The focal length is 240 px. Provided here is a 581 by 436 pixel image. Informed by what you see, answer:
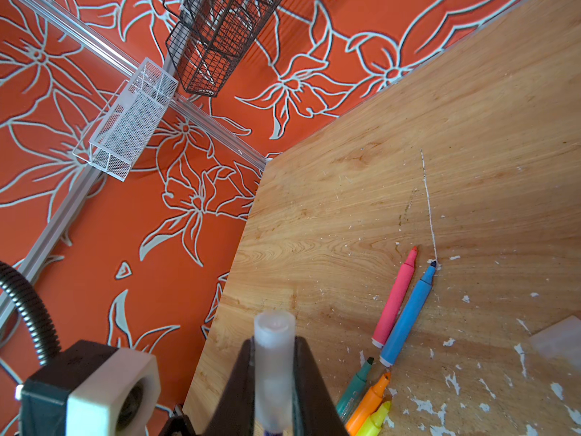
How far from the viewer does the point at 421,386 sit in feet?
0.86

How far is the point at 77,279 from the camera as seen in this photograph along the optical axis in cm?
53.9

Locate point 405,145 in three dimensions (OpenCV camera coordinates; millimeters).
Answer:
(188, -113, 414)

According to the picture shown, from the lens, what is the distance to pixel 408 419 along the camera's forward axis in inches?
10.17

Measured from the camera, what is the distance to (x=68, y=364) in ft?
0.36

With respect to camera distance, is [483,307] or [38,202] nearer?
[483,307]

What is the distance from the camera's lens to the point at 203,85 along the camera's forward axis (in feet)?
2.16

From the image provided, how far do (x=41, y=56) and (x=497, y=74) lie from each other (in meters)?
0.94

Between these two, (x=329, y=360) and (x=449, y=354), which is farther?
(x=329, y=360)

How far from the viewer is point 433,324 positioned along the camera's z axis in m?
0.28

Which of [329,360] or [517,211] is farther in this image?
[329,360]

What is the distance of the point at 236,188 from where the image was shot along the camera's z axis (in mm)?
840

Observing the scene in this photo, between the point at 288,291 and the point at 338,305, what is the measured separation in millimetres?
127

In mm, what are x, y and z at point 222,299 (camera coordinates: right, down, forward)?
(-195, 214, 681)

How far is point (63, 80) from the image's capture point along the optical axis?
57.2 cm

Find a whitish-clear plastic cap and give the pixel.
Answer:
(274, 354)

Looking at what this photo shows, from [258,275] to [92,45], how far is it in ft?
2.39

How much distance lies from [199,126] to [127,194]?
1.002 feet
